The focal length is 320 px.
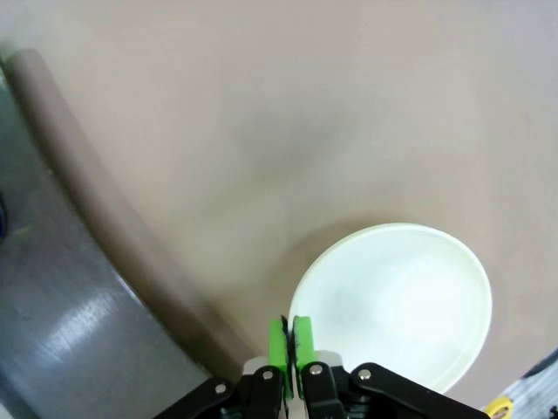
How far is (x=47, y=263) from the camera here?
0.19 metres

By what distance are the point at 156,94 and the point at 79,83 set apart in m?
0.06

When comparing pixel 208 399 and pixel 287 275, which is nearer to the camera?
pixel 208 399

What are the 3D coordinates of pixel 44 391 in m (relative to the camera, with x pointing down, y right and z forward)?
(0.177, -0.235, 0.216)

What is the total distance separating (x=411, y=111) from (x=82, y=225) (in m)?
0.22

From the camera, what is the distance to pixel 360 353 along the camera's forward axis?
6.17 inches

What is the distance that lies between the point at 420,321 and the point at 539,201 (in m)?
0.14

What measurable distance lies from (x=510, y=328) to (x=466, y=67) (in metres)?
0.20

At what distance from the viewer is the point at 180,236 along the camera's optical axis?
0.610 ft

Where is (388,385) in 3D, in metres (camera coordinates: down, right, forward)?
(0.050, 0.032, 0.080)

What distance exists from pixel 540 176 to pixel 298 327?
0.674 ft

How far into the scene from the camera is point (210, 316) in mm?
197

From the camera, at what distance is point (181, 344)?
0.653ft

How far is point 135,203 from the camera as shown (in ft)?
0.60

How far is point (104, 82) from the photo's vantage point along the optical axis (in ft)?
0.55

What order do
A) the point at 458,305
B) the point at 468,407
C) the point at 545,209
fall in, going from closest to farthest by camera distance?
the point at 468,407, the point at 458,305, the point at 545,209

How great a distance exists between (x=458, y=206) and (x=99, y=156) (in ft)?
0.76

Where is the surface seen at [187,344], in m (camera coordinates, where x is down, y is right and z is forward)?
(0.090, -0.064, 0.202)

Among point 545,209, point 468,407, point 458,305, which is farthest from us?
point 545,209

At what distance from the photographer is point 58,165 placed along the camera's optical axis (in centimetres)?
17.8

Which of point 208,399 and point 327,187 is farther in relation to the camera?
point 327,187

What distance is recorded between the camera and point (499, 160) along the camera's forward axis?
6.83 inches
